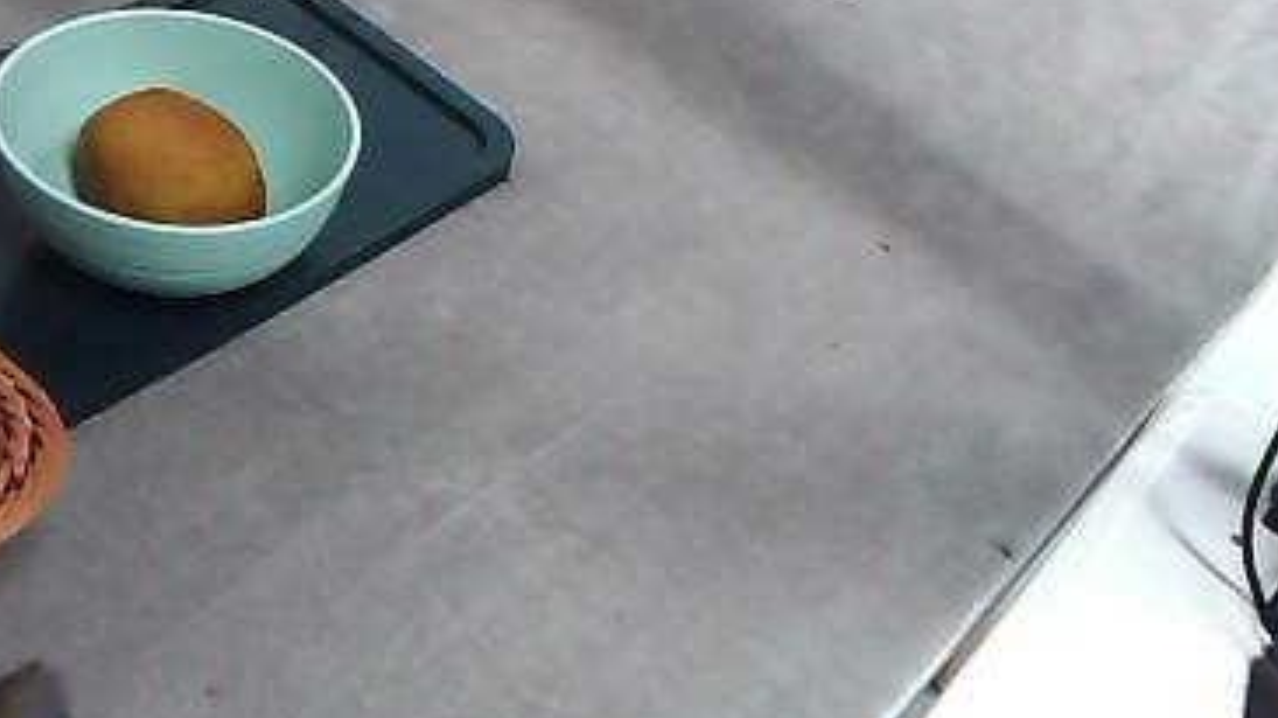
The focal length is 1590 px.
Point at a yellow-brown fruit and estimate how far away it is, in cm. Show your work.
Location: (166, 152)
Opposite edges: (75, 157), (257, 157)
Apparent size = 257 − 75 = 182 px
Actual size ≈ 6.1 cm
Depth = focal length × actual size ÷ apparent size = 1590 × 6.1 ÷ 182 = 53.3 cm
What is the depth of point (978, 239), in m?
0.714
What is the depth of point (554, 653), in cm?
49.8
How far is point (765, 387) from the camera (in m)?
0.608
